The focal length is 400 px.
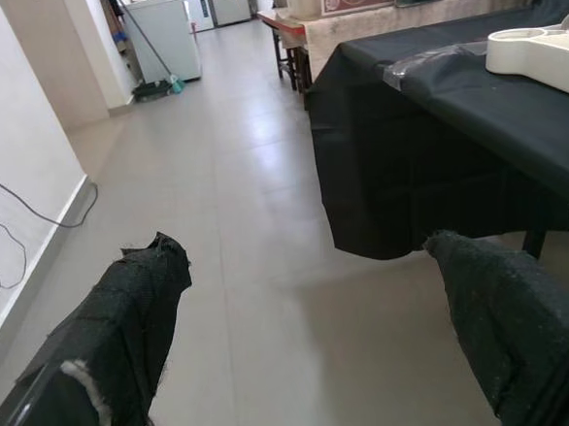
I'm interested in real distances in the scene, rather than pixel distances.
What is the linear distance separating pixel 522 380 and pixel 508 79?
445 mm

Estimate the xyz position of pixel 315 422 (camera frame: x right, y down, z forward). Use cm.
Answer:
(6.6, 45.0, 85.1)

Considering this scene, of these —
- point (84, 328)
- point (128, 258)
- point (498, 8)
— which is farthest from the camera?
point (498, 8)

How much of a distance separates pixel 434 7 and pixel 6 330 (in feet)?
4.999

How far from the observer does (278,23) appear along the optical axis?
1162mm

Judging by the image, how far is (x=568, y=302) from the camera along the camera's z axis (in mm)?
65

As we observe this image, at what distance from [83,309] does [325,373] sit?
0.949m

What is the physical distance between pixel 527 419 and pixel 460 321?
24 millimetres

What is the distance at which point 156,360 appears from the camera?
3.15 inches

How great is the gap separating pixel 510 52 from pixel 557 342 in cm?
46.7

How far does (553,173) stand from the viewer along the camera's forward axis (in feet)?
0.925

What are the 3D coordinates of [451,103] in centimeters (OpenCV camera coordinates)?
(17.2, -11.2, 40.6)

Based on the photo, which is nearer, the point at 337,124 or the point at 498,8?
the point at 337,124

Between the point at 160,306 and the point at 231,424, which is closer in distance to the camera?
the point at 160,306

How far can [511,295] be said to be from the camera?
0.072m

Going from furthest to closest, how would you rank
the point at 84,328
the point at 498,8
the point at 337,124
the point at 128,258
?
1. the point at 498,8
2. the point at 337,124
3. the point at 128,258
4. the point at 84,328

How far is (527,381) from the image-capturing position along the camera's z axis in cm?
6.7

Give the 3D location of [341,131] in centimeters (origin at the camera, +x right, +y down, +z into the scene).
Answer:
(11.8, -16.7, 81.9)

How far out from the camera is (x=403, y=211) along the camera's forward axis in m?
0.912

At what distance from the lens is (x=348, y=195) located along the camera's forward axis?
2.971 ft

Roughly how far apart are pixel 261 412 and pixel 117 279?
3.010 feet

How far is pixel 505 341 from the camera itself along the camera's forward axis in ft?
0.239

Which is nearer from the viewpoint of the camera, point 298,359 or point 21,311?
point 298,359
